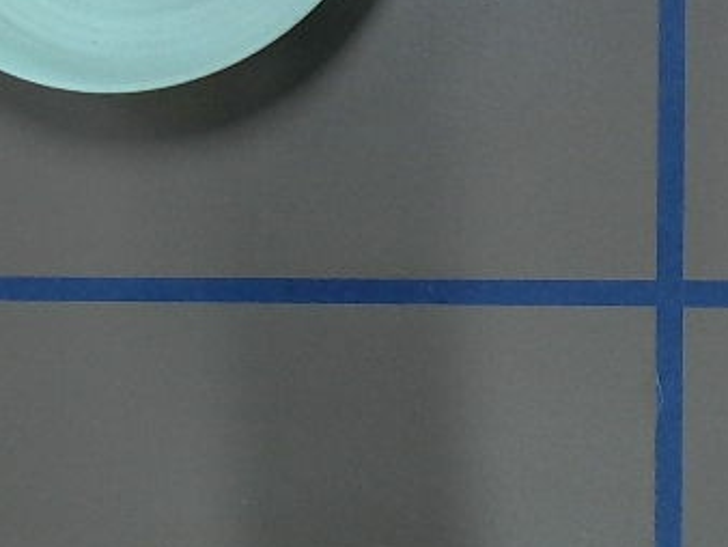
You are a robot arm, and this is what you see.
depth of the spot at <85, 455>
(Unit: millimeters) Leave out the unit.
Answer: 417
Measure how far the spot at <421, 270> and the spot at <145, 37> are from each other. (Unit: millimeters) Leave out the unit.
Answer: 146
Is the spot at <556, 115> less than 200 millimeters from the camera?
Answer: No.
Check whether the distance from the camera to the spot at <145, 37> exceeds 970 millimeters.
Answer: No.
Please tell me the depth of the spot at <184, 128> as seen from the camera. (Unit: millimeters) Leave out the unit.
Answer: 411
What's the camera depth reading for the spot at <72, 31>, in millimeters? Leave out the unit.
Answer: 408
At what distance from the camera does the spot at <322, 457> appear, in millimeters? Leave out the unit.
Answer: 402
